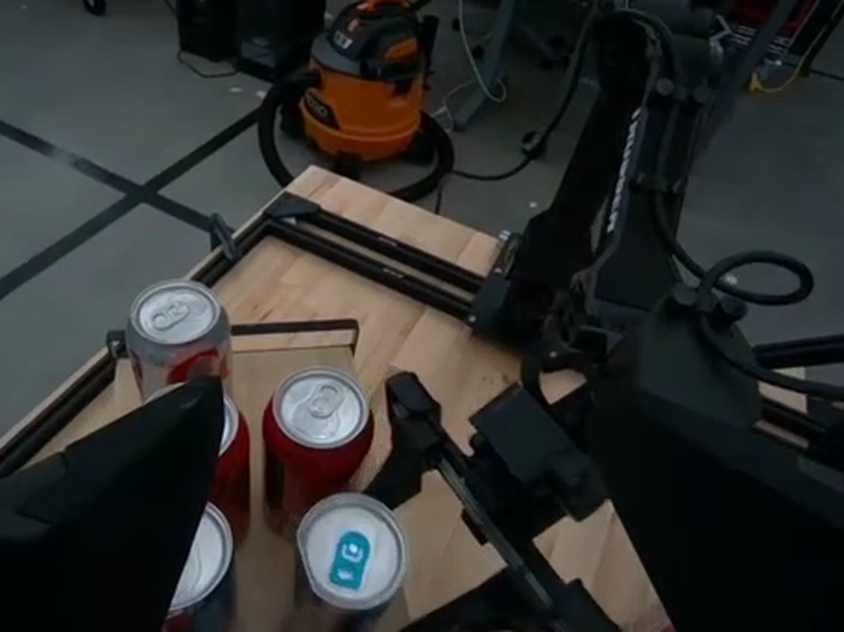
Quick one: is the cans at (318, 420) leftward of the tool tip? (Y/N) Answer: Y.
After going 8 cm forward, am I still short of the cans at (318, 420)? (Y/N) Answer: Y.
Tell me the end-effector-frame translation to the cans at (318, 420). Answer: 3.2 cm left / 11.9 cm down / 19.5 cm forward.
